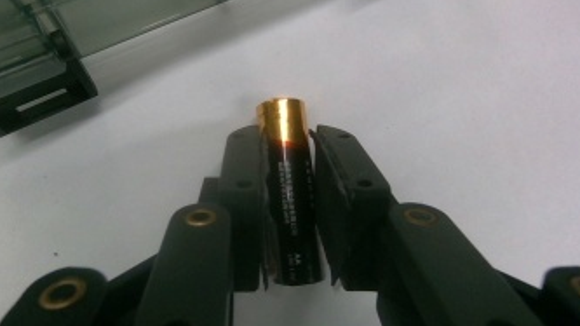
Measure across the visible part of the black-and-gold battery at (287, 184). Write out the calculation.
Actual size: about 4.5 cm
Opposite edges: (280, 98), (296, 285)
Size in the image = sqrt((296 - 280)^2 + (285 - 98)^2) = 188 px
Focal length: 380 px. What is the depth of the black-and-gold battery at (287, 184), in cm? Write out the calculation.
Depth = focal length * actual size / size in the image = 380 * 4.5 / 188 = 9.1 cm
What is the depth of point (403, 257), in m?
0.06
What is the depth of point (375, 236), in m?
0.07
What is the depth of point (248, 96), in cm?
11.7
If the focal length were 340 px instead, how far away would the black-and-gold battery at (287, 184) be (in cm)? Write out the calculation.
Depth = focal length * actual size / size in the image = 340 * 4.5 / 188 = 8.1 cm
